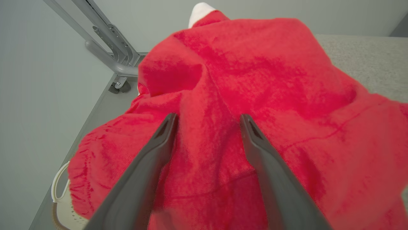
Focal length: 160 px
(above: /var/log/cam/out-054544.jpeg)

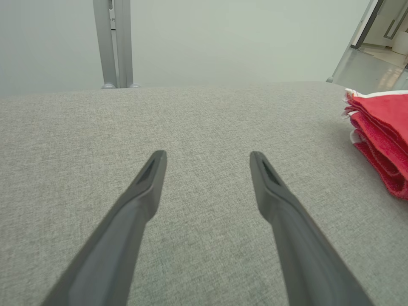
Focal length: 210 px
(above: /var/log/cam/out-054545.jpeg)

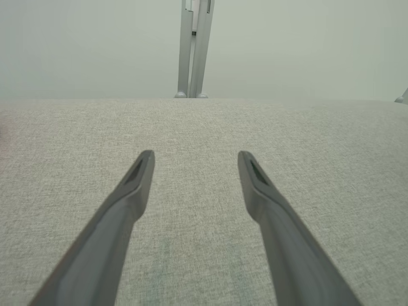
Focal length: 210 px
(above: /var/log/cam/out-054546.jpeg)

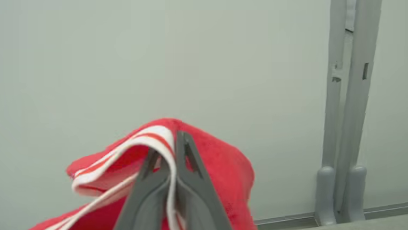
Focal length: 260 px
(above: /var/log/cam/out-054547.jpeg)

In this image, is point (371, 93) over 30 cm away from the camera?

Yep.

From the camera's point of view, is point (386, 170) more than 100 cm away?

Nope.

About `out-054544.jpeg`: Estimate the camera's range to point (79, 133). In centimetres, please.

60.9 cm.

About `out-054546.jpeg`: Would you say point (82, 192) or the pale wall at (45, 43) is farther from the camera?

The pale wall at (45, 43).

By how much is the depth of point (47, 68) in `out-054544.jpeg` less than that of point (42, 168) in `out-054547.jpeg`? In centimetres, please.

14.8 cm.

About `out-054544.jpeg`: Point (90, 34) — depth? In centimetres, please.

59.5 cm.

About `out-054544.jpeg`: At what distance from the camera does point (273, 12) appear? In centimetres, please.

44.7 cm.

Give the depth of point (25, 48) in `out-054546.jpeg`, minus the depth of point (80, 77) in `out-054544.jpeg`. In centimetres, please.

-10.9 cm.

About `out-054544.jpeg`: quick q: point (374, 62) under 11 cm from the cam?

Nope.

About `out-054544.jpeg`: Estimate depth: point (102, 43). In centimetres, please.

63.6 cm.

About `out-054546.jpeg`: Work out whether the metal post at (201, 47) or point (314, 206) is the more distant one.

The metal post at (201, 47).

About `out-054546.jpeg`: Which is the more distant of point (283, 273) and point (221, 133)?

Point (221, 133).

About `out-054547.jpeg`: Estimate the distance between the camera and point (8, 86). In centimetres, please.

52.9 cm.

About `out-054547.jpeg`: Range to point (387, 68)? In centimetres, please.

55.0 cm.

